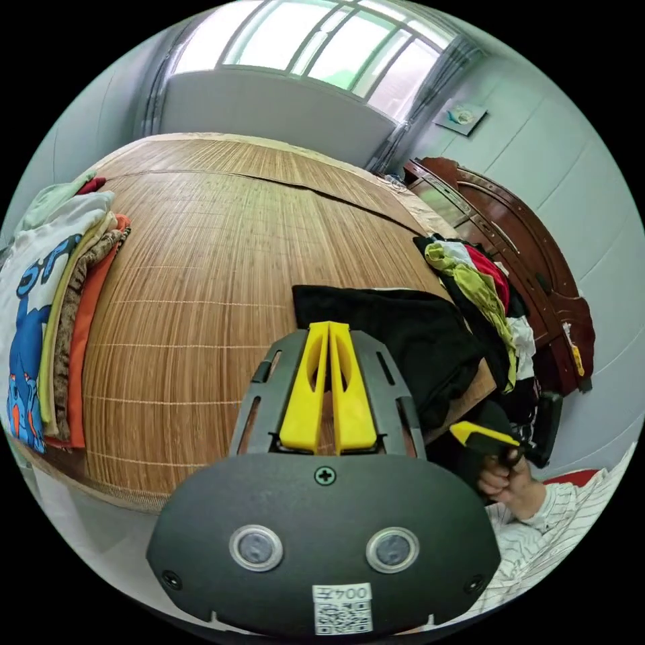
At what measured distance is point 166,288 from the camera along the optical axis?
23.7cm

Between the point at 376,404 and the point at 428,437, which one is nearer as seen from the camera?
the point at 376,404

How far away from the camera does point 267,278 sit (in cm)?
33.0

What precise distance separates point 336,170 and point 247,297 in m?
1.233

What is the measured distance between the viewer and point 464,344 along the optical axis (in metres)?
0.432

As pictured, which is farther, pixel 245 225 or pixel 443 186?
pixel 443 186

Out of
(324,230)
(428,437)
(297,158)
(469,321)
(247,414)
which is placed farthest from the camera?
(297,158)

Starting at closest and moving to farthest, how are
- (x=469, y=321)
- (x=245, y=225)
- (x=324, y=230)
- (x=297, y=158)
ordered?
(x=245, y=225), (x=324, y=230), (x=469, y=321), (x=297, y=158)

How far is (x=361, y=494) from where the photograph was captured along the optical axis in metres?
0.041

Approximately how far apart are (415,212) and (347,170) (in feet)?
1.957

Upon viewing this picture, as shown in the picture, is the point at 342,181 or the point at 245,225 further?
the point at 342,181

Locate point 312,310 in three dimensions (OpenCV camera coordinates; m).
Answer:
(-0.021, -0.030, 0.308)

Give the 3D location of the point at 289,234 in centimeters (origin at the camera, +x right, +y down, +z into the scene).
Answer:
(-8.6, -22.8, 42.6)

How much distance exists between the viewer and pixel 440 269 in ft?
2.262

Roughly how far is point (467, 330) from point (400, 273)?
0.278 metres

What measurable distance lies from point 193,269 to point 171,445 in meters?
0.274

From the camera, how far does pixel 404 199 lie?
1.298 m

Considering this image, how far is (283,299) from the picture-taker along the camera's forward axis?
32.2 cm

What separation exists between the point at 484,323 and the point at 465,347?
300 millimetres

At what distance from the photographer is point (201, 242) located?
30.6cm

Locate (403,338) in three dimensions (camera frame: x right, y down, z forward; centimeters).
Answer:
(15.9, 2.1, 36.8)

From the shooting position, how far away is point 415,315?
425mm

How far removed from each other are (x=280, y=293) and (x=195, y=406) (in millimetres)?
223
